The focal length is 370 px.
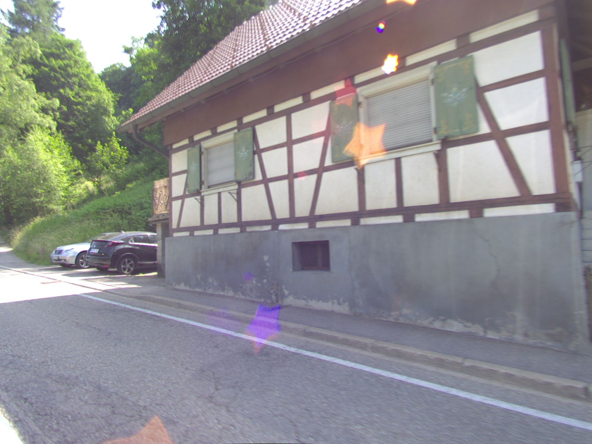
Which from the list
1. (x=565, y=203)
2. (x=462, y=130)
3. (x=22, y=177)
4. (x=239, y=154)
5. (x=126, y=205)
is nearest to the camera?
(x=565, y=203)

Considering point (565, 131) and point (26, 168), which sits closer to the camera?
point (565, 131)

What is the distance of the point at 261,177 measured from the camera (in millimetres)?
7225

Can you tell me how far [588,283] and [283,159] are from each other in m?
4.66

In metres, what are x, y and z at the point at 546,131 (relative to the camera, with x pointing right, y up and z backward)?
(2.93, 1.03, -4.54)

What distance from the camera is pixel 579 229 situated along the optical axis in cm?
423

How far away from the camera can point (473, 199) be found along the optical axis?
16.2 feet

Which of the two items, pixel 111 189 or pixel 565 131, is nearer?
pixel 565 131

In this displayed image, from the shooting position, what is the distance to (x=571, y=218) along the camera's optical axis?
14.0 ft

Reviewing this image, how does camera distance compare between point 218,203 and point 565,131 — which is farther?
point 218,203

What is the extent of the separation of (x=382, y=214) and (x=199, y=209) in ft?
14.5

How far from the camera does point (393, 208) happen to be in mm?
5559

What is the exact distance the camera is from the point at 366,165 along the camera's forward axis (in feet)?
19.1

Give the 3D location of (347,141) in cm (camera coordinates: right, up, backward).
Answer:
(82, 126, -599)

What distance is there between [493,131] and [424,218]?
4.41 ft

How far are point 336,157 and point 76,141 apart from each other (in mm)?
53460

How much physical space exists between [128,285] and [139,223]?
26.3ft

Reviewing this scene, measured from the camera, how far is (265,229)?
709cm

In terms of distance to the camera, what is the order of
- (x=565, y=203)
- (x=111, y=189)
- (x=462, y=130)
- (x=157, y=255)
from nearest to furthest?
1. (x=565, y=203)
2. (x=462, y=130)
3. (x=157, y=255)
4. (x=111, y=189)

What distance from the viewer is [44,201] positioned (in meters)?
30.0

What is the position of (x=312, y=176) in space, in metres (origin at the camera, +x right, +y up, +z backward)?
(0.28, 0.77, -6.46)

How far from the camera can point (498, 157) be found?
4766 mm

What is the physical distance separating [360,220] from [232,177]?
3.17 metres
